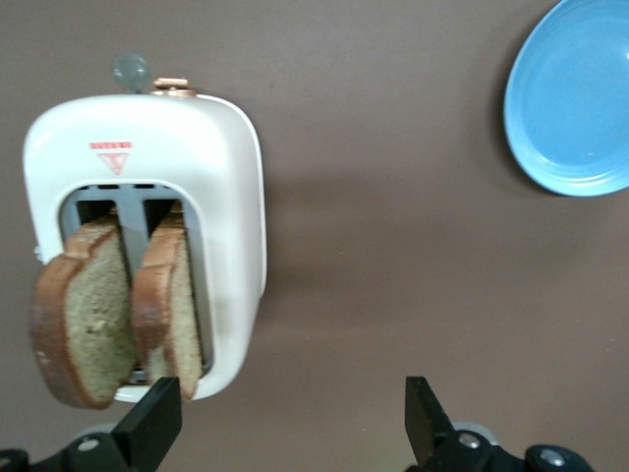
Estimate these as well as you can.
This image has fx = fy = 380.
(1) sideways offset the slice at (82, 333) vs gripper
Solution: About 123mm to the left.
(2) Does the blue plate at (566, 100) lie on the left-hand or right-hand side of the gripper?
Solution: Right!
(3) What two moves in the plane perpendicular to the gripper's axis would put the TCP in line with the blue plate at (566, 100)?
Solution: It's 261mm to the right and 183mm up.
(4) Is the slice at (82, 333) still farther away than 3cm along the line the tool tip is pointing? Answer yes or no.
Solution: yes
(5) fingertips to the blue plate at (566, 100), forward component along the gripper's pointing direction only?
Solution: Approximately 234mm.
